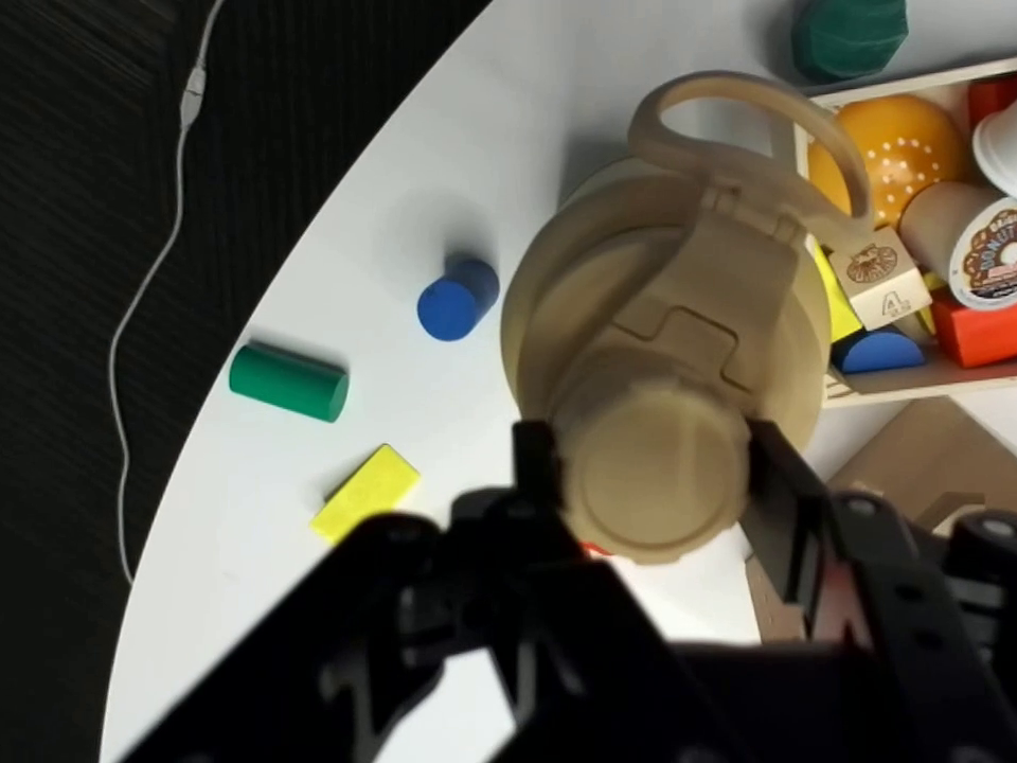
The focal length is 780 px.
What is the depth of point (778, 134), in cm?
35.8
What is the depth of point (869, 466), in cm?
38.8
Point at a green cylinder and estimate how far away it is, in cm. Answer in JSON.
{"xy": [287, 383], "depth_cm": 42.8}
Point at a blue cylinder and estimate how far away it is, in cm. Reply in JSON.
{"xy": [455, 299], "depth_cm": 35.8}
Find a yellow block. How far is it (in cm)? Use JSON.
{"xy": [364, 492], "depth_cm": 45.6}
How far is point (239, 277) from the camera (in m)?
1.268
